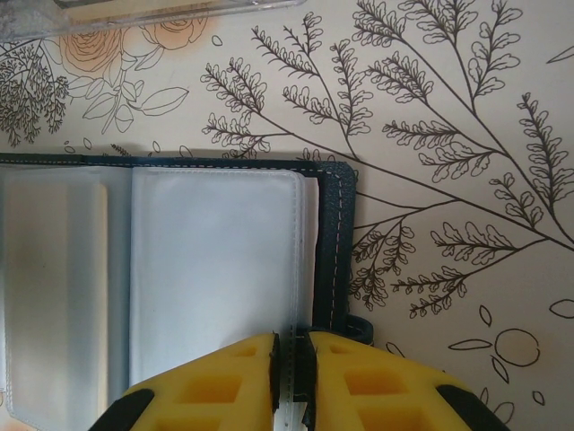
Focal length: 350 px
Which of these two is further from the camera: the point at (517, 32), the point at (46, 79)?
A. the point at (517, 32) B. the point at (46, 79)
B. the point at (46, 79)
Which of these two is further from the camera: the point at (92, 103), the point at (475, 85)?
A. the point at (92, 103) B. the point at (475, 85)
A. the point at (92, 103)
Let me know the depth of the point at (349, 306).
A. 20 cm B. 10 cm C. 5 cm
B. 10 cm
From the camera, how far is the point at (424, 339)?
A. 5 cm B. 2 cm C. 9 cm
C. 9 cm
